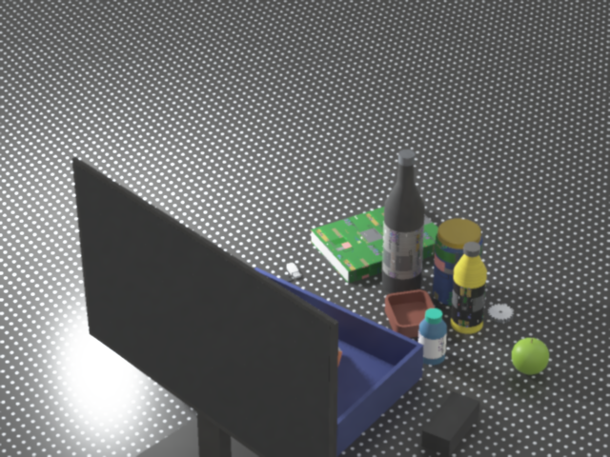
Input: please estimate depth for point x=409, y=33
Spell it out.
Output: four hundred fourteen centimetres
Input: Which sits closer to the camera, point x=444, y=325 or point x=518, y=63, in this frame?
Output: point x=444, y=325
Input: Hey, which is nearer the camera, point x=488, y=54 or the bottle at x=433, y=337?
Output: the bottle at x=433, y=337
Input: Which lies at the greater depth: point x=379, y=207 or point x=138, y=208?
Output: point x=379, y=207
